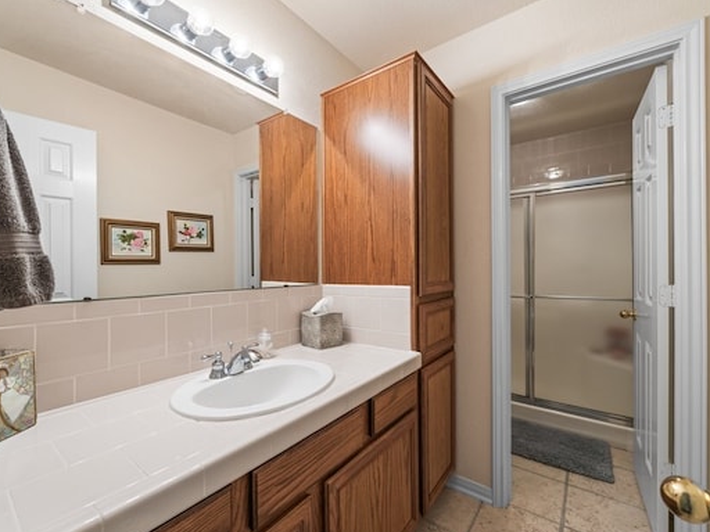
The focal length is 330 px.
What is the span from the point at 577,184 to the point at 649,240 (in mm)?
1233

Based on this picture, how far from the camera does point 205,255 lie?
1194 mm

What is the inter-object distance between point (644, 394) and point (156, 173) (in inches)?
88.3

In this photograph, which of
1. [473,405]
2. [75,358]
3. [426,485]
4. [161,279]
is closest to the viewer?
[75,358]

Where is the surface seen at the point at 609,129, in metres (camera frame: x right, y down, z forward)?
(1.89, -1.01, 2.44)

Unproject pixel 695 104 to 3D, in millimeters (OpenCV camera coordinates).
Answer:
(1199, -568, 1159)

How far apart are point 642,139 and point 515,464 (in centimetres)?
184

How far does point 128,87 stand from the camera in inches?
40.1

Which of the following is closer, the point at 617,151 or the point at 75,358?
the point at 75,358

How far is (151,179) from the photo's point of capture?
1.06 m

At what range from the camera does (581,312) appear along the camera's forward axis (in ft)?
8.26

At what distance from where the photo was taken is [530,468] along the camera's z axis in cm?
186

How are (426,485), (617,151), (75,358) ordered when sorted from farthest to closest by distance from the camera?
(617,151) > (426,485) > (75,358)

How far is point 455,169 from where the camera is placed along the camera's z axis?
1.73m

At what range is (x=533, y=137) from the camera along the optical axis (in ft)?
8.85

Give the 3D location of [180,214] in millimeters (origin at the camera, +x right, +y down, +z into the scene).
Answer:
(-587, -175, 1130)

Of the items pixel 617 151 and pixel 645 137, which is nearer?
pixel 645 137

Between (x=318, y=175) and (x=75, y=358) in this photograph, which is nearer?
(x=75, y=358)

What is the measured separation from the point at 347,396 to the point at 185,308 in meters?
0.61

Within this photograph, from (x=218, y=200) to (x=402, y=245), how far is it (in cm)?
74

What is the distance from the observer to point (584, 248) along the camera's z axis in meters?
2.51

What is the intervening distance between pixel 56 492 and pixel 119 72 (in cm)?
107

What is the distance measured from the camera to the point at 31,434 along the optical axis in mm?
719
